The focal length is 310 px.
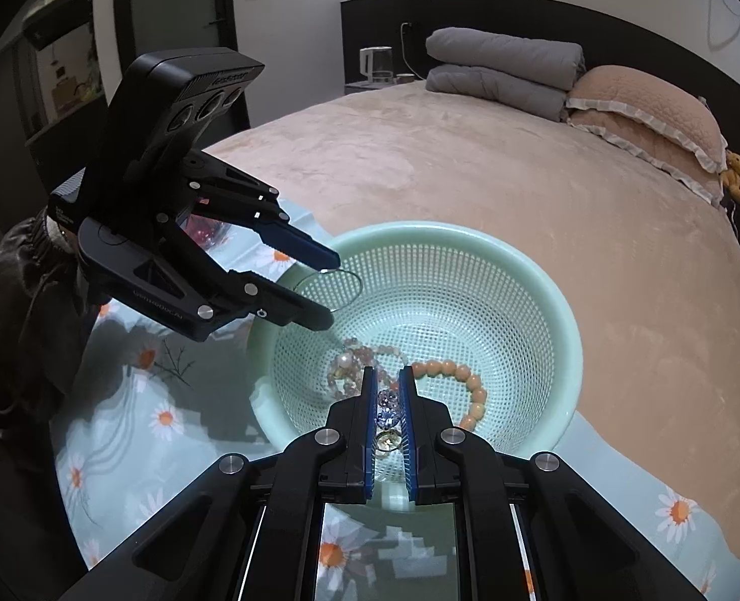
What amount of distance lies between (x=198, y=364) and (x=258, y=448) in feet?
0.343

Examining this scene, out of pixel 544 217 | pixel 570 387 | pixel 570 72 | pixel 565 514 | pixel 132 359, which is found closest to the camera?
pixel 565 514

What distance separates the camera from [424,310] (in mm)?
278

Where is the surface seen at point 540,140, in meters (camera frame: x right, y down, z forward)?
(0.435, -0.413, 0.634)

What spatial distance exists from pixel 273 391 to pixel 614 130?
1.255 m

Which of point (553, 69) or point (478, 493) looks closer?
point (478, 493)

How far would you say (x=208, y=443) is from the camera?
20.5 centimetres

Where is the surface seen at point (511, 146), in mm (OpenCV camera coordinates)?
(310, -342, 576)

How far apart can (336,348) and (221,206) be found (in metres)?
0.147

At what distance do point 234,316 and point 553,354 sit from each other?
184mm

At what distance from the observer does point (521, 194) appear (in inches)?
16.66

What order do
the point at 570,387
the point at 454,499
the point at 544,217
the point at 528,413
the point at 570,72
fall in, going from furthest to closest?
the point at 570,72 > the point at 544,217 > the point at 528,413 > the point at 570,387 > the point at 454,499

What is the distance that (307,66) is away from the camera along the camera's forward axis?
164.2 cm

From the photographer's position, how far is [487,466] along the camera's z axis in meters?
0.064

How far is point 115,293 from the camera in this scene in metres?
0.102

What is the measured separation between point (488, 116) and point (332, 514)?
3.300 feet

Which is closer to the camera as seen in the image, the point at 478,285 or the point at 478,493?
the point at 478,493

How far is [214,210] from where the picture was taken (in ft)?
0.574

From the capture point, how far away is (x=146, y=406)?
222 mm

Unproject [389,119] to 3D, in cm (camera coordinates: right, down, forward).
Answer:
(4.7, -47.8, 71.7)

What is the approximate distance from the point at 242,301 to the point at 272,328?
59 mm

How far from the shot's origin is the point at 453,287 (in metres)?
0.261

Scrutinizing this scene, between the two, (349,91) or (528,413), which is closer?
(528,413)
